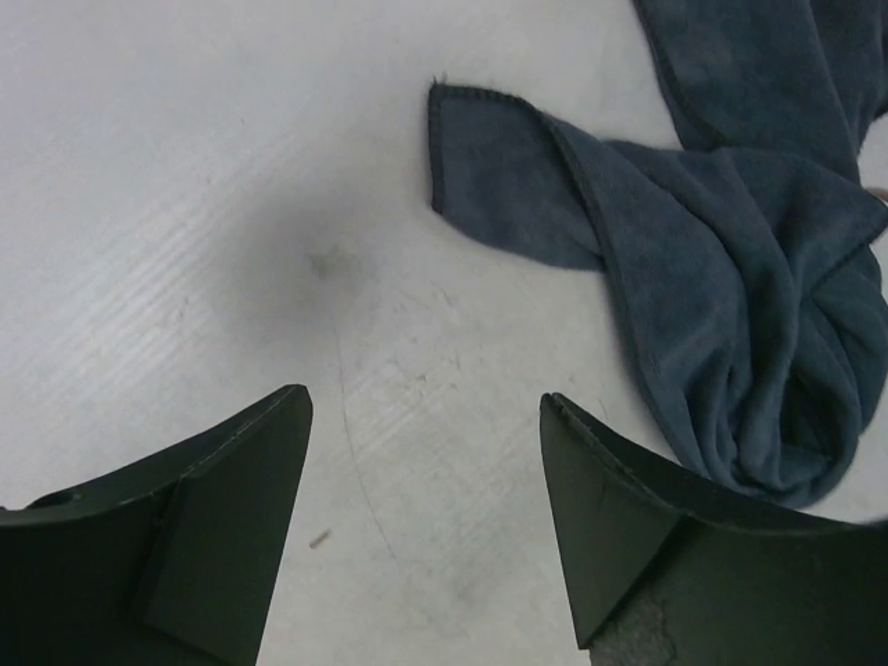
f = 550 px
how far ahead along the gripper direction is the cloth at 729,242
A rough figure will do. Tell me briefly.
=> 130 mm.
How far is the cloth at 729,242 laterally from where the fingertips are? A rough figure will do. Tell me briefly.
=> 147 mm to the right to line up with the cloth at 729,242.
